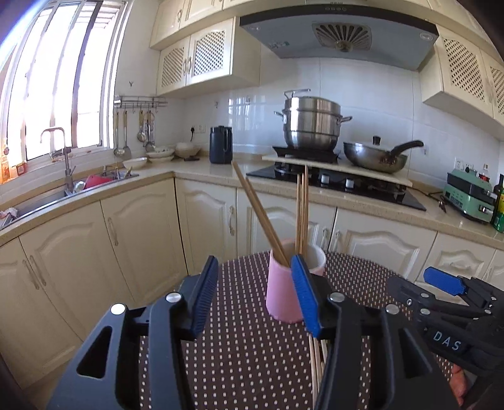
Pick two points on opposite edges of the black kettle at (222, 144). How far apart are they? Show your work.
Real size ~ 13.6 cm
Endpoints: (209, 144), (232, 144)
Size in the image = 232 - 209 = 23 px
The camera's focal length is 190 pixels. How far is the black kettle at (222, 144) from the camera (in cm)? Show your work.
Depth = focal length * real size / size in the image = 190 * 13.6 / 23 = 112.3 cm
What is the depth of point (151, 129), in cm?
128.1
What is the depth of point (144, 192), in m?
0.824
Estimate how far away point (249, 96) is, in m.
1.213
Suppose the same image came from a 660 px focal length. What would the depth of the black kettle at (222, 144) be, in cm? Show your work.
Depth = focal length * real size / size in the image = 660 * 13.6 / 23 = 390.3 cm
